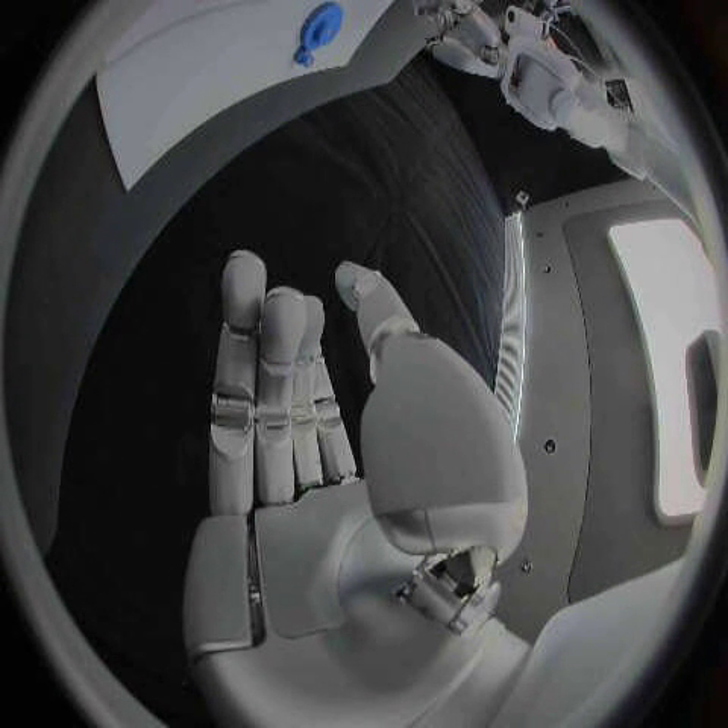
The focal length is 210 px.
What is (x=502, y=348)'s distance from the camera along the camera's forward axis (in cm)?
136.2

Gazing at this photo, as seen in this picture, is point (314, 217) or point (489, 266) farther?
point (489, 266)

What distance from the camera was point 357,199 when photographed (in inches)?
27.27

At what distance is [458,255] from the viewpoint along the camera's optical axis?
3.617 ft

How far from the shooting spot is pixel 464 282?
3.677 feet

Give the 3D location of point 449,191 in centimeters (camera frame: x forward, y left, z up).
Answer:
(112.6, -62.4, 93.6)

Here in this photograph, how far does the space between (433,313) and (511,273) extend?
1.442 meters

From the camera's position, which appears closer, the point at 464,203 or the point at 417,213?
the point at 417,213

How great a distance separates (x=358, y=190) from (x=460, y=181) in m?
1.144

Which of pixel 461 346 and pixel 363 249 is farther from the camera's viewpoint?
pixel 461 346

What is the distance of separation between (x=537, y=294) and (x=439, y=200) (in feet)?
3.809

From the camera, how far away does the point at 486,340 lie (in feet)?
4.085

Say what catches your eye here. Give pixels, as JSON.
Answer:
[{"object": "board", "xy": [197, 78]}]

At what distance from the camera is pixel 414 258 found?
2.848 ft

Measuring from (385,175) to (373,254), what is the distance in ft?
1.242

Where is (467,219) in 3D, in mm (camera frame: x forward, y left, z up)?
(1237, -809, 851)

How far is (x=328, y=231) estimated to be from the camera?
2.019 feet

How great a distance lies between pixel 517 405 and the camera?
3.650ft
